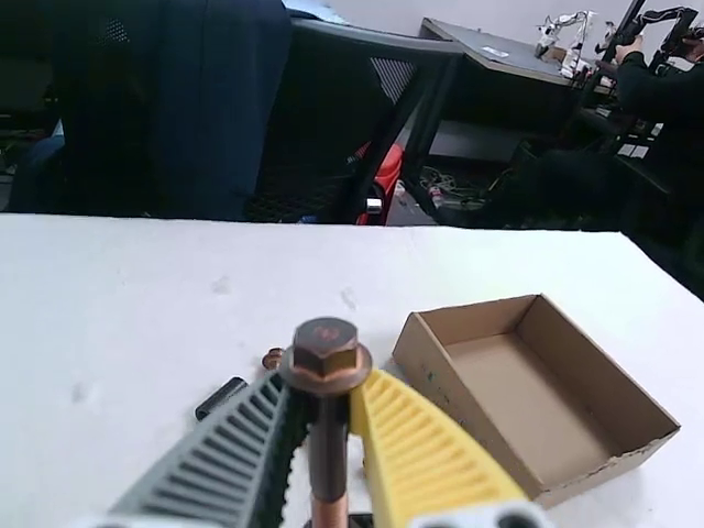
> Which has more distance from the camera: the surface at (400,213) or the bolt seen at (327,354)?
the surface at (400,213)
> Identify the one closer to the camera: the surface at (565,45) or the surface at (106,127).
the surface at (106,127)
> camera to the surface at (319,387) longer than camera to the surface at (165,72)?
no
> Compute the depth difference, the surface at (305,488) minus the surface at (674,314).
approximately -28.5 cm
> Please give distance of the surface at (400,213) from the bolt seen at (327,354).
approximately 215.8 cm
